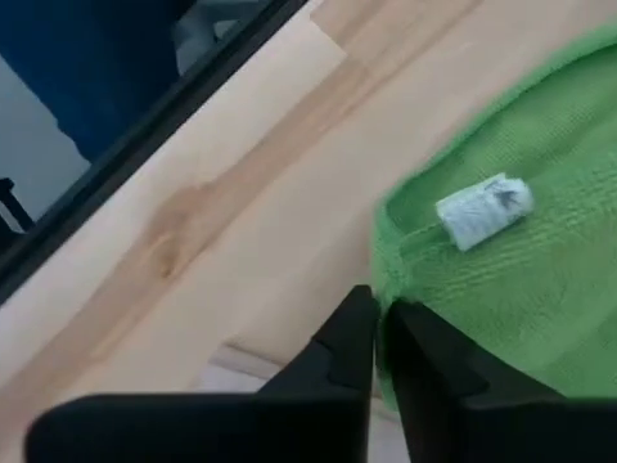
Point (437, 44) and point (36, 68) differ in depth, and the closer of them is point (437, 44).
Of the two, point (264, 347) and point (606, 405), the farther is point (264, 347).
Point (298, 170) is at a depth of 7.8 inches.
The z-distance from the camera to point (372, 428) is 6.9 inches.
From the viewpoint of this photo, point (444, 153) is 6.6 inches away.
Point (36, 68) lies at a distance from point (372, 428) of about 23.3 inches.
